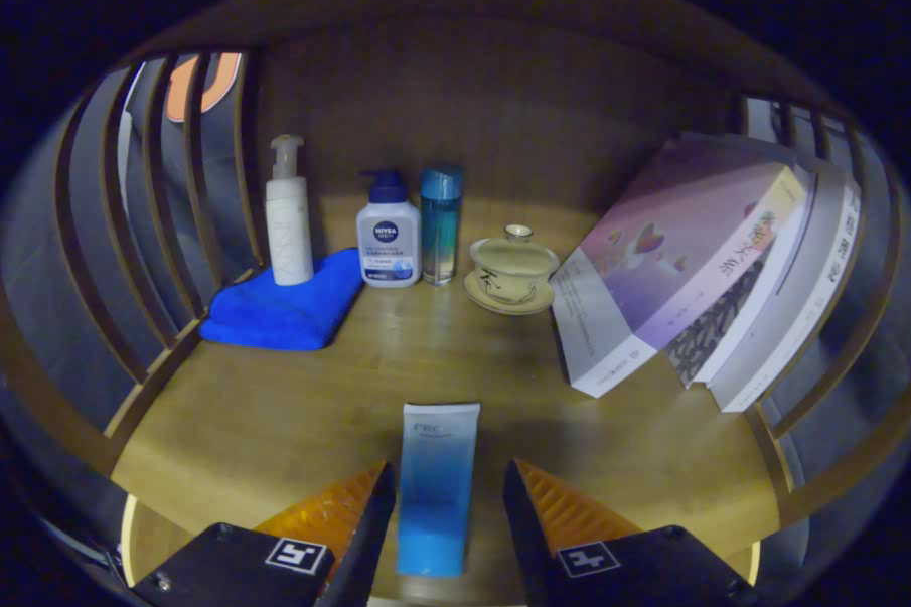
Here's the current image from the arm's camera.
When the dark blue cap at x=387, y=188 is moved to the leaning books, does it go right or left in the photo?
right
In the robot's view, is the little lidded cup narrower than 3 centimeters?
no
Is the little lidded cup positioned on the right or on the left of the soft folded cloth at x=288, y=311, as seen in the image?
right
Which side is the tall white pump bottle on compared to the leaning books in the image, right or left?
left
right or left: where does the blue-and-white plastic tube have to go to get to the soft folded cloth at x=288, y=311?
left
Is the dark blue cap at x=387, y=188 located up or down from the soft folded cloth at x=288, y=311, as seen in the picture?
up
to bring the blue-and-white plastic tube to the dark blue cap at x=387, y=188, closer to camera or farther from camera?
farther
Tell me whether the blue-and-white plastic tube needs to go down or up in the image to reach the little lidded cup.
up
